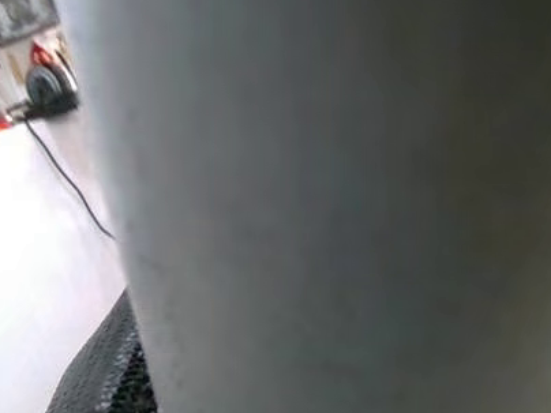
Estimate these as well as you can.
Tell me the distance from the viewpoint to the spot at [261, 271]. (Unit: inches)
2.0 in

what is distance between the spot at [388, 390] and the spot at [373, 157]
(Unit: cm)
2.6 cm

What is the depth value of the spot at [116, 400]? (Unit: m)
0.064 m

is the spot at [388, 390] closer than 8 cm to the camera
yes

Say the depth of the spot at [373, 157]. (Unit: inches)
1.7 in

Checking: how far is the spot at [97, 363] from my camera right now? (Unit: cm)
6.8 cm

